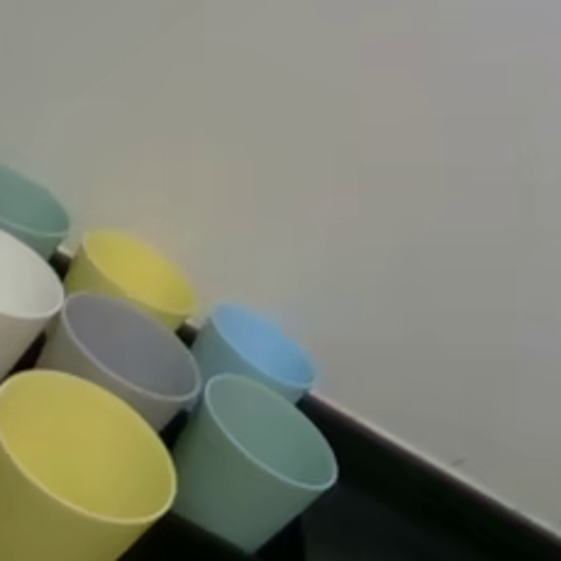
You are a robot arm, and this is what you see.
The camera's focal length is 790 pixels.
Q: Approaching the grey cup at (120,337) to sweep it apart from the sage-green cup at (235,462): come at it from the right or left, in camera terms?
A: right
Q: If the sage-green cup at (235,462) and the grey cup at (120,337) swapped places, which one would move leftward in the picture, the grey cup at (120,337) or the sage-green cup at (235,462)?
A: the sage-green cup
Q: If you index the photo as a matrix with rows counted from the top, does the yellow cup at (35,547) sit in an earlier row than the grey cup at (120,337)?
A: no
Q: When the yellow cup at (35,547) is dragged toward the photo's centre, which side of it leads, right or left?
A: right
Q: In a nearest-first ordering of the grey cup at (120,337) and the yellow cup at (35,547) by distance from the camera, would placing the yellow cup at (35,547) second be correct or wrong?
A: wrong
